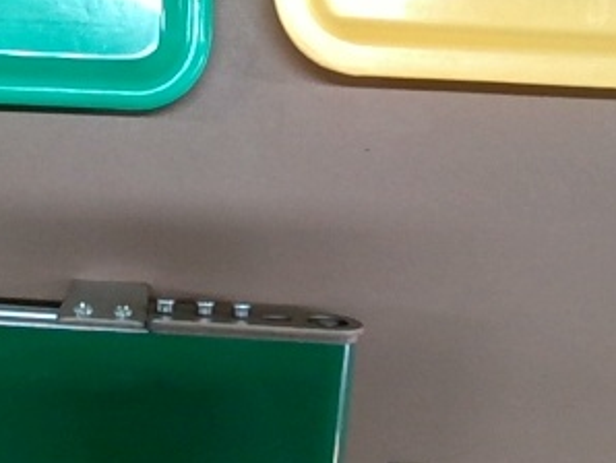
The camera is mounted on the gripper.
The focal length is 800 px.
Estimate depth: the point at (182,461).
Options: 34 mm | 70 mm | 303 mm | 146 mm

303 mm

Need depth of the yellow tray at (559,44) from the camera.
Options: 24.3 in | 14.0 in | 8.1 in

14.0 in

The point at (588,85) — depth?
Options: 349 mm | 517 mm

349 mm

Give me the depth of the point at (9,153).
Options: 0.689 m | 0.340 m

0.340 m

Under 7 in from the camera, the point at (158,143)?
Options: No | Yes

No

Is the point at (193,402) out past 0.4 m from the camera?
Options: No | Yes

No

